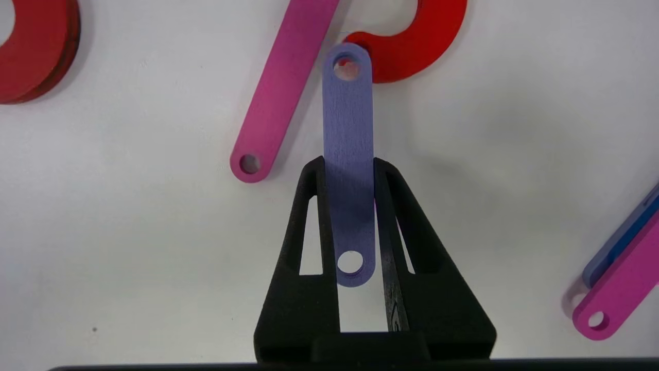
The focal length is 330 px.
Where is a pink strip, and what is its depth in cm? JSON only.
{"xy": [283, 87], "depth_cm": 13.9}
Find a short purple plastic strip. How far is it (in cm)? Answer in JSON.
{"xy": [348, 129], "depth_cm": 11.7}
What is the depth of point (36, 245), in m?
0.15
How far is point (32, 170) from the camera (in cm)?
14.7
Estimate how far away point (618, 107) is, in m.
0.15
